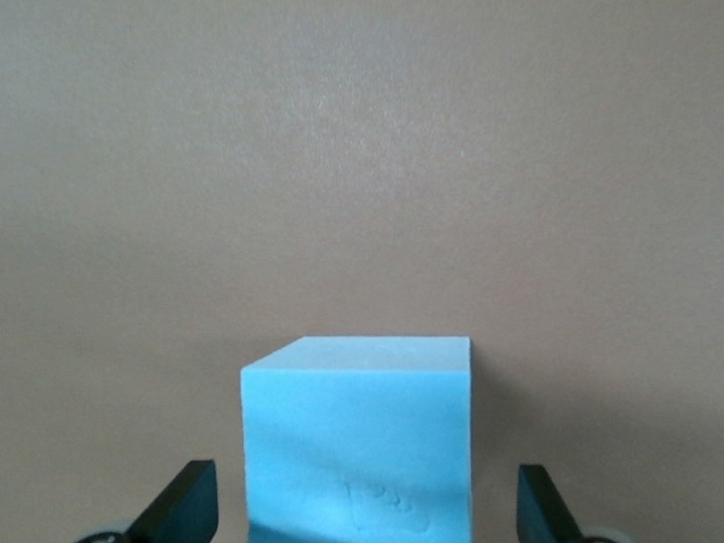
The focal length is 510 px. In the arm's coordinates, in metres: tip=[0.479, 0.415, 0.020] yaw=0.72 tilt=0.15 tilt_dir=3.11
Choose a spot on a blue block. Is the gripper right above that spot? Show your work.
Blue block: at (356, 421)
Going straight down, the gripper lands at: (372, 474)
Error right in the picture ≈ 0.003 m
Error up in the picture ≈ 0.029 m
Picture right, in the arm's axes = (cos(yaw), sin(yaw)) = (cos(0.72), sin(0.72)) = (0.752, 0.659)
Picture up, in the arm's axes = (-sin(yaw), cos(yaw)) = (-0.659, 0.752)
Move = error right × picture right + error up × picture up = 0.003 × (0.752, 0.659) + 0.029 × (-0.659, 0.752) = (-0.017, 0.024) m
Goal = tip + move = (0.479, 0.415) + (-0.017, 0.024) = (0.462, 0.439) m
Distance to move = √((-0.017)² + 0.024²) = 0.029 m
Lined up (within 0.02 m)? 0.029 ≥ 0.02, so no
